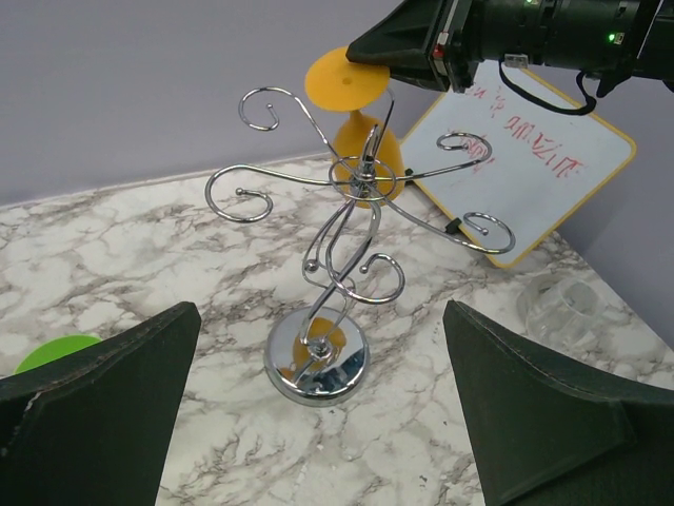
Is the gap between the camera and the spot at [177, 155] smaller than 0.38 meters? Yes or no?
Answer: no
Is the gap between the camera and the spot at [419, 326] smaller than 1 meter? Yes or no?
Answer: yes
Is the gap between the camera and the spot at [655, 108] smaller than 1 meter? Yes or no?
Answer: yes
